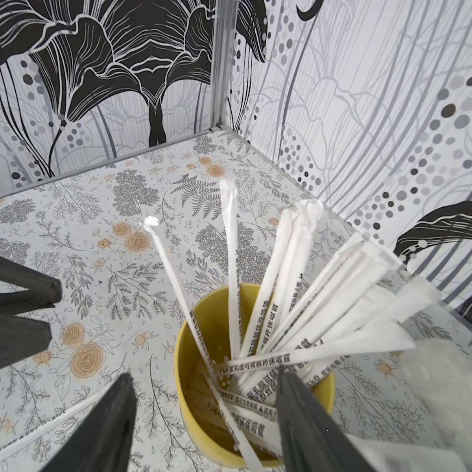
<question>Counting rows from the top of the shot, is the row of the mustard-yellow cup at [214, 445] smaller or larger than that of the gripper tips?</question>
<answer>Larger</answer>
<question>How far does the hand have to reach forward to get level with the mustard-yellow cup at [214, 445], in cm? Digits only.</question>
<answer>2.7</answer>
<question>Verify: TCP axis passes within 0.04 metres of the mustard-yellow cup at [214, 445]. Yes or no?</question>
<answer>No</answer>
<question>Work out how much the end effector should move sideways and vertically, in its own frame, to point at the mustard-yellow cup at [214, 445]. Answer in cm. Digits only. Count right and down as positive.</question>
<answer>[0.4, 8.7]</answer>
